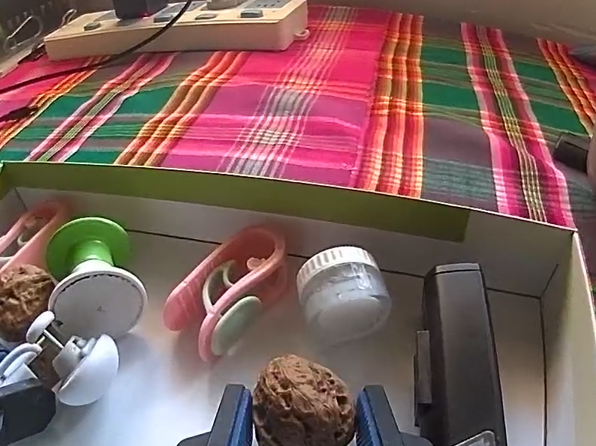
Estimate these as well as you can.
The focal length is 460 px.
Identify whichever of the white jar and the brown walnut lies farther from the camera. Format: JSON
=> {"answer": "white jar"}
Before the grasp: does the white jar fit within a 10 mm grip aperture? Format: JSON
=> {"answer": false}
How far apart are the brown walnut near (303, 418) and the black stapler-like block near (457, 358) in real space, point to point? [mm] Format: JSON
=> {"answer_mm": 43}
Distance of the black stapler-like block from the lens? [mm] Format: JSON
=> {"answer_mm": 115}
